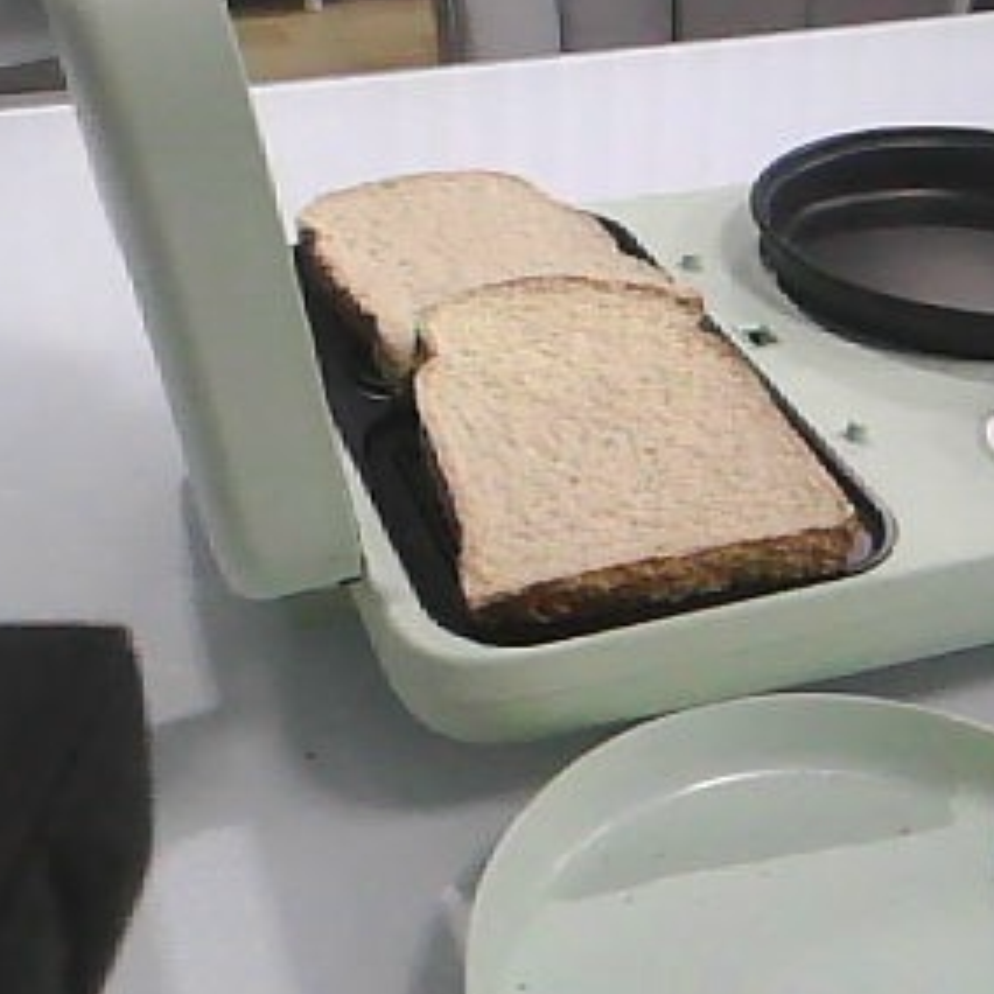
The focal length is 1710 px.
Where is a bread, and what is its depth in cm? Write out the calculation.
Position in the image: (624, 470)
Opposite edges: (438, 471), (779, 408)
Apparent size = √((779 - 438)² + (471 - 408)²) = 347 px
Physical size ≈ 10.3 cm
Depth = focal length · physical size / apparent size = 1710 · 10.3 / 347 = 50.8 cm
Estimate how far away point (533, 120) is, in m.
0.91
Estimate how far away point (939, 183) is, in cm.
68.8
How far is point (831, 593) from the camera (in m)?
0.46
